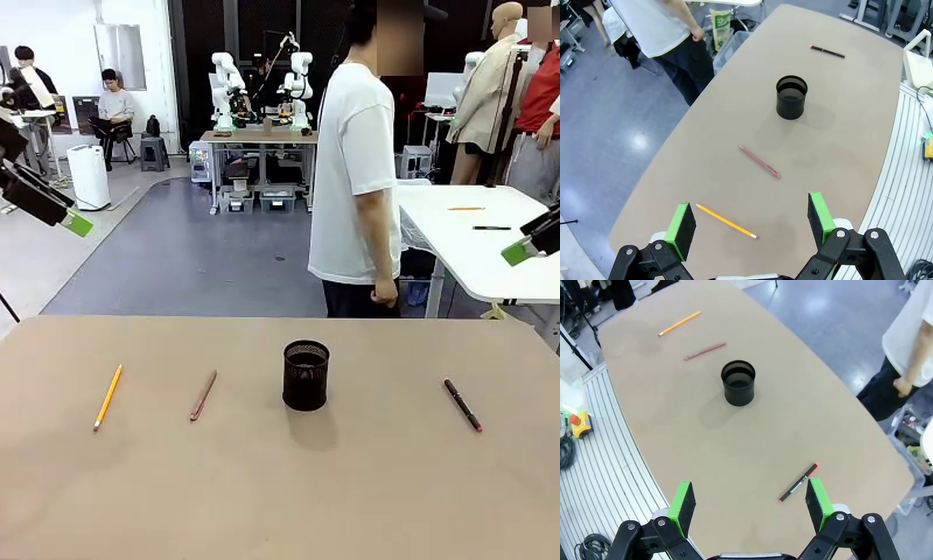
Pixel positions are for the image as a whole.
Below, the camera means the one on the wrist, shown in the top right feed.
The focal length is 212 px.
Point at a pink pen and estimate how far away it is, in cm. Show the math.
Location: (760, 162)
Opposite edges: (740, 146), (780, 177)
Size in pixels = √((780 − 740)² + (177 − 146)²) = 51 px
Real size ≈ 13.9 cm
Distance = focal length × real size / size in pixels = 212 × 13.9 / 51 = 57.8 cm
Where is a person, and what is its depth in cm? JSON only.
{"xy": [671, 28], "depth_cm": 88.2}
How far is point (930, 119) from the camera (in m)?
0.642
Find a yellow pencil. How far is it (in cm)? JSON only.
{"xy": [726, 221], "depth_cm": 50.9}
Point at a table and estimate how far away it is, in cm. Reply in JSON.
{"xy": [840, 145], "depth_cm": 55.3}
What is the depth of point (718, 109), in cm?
64.8
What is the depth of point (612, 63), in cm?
237.7
